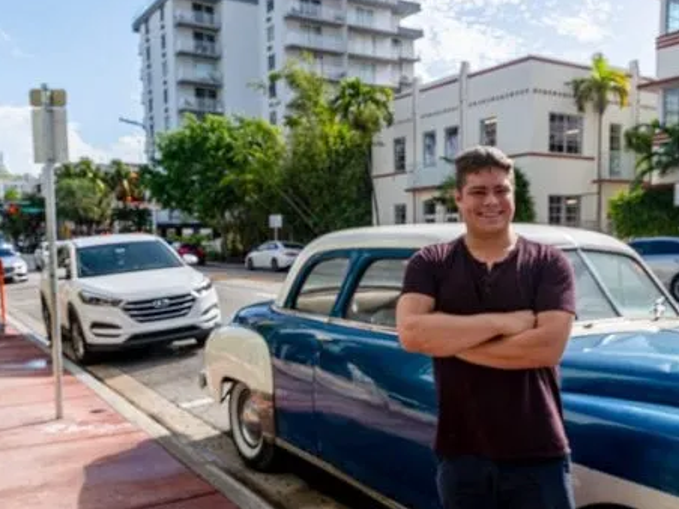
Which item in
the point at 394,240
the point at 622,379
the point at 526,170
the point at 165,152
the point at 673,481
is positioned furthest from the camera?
the point at 165,152

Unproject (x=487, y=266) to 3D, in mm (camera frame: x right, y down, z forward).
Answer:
(492, 43, 2403)

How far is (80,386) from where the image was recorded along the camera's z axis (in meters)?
8.25

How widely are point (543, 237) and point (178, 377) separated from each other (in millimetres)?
6069

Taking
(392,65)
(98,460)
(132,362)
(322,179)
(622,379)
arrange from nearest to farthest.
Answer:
(622,379) < (98,460) < (132,362) < (322,179) < (392,65)

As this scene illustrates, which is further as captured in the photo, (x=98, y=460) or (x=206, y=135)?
(x=206, y=135)

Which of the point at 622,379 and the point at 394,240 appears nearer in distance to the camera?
the point at 622,379

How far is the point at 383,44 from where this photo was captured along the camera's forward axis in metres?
68.3

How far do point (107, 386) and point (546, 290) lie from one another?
7.02 metres

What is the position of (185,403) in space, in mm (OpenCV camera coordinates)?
(-1542, 1515, 7435)

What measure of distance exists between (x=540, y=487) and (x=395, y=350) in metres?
1.32

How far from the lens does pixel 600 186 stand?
93.1ft

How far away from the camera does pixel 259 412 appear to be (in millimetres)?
4928

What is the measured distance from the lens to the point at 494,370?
230 centimetres

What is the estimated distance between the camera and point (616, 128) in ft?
96.0

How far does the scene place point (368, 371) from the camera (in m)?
3.65

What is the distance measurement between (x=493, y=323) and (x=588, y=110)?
2840 cm

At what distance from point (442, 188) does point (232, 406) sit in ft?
81.9

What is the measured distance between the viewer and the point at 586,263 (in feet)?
11.6

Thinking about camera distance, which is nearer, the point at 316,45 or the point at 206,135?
the point at 206,135

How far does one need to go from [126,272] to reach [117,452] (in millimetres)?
5280

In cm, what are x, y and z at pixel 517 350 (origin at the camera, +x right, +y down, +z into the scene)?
(55, 30, 223)

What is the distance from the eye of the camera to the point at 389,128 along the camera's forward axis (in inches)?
1389
